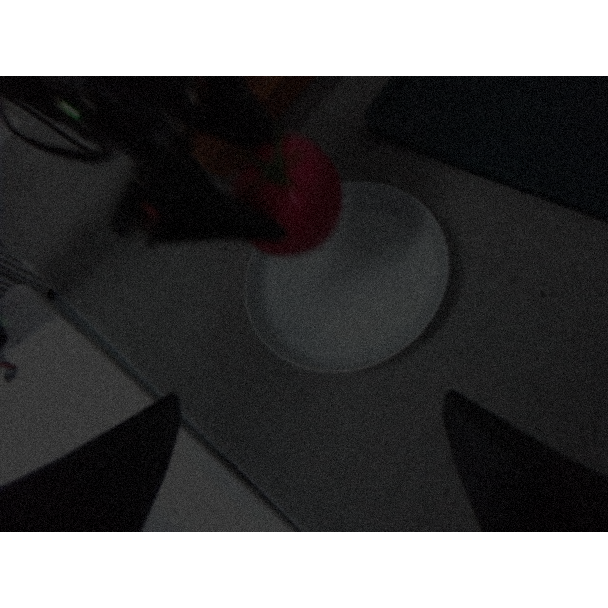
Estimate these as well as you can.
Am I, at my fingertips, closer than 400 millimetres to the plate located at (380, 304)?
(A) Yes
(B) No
A

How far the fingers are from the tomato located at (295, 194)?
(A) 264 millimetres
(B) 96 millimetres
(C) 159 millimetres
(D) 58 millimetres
C

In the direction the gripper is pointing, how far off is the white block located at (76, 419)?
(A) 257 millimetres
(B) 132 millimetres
A

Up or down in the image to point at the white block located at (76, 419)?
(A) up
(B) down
B

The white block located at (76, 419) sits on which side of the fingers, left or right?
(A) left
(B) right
A

